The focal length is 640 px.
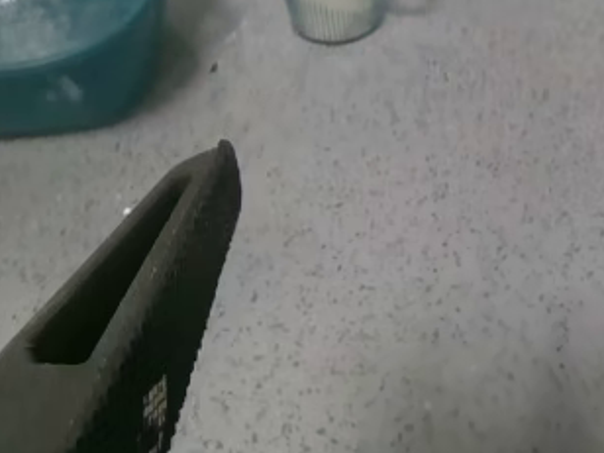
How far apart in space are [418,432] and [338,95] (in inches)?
9.36

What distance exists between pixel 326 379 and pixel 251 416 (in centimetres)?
3.9

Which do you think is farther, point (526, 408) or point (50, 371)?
point (526, 408)

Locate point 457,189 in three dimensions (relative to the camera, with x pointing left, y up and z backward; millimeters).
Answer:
(-95, 22, -377)

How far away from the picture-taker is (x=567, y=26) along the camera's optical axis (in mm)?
454

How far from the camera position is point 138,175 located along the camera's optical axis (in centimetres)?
42.1

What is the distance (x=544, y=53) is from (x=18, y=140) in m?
0.365

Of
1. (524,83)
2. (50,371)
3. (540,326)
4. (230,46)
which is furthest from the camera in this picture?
(230,46)

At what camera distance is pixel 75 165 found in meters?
0.433

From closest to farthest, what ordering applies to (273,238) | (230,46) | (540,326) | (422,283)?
(540,326) → (422,283) → (273,238) → (230,46)

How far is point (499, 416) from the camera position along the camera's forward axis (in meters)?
0.294

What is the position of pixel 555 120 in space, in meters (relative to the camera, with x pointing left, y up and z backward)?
(-0.168, 0.070, -0.400)

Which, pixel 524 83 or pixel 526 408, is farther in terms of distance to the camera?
pixel 524 83

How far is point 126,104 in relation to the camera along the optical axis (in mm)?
442

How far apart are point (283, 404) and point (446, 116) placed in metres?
0.214

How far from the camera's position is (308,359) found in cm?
32.9

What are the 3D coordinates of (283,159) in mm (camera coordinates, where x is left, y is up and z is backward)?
(10, 42, -411)

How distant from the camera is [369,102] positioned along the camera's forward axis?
43.1 centimetres

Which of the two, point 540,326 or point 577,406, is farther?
point 540,326

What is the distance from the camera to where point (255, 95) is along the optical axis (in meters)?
0.451

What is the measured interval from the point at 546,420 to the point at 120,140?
31.4 cm

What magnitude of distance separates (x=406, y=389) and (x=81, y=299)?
24.5 cm

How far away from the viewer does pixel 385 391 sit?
312mm
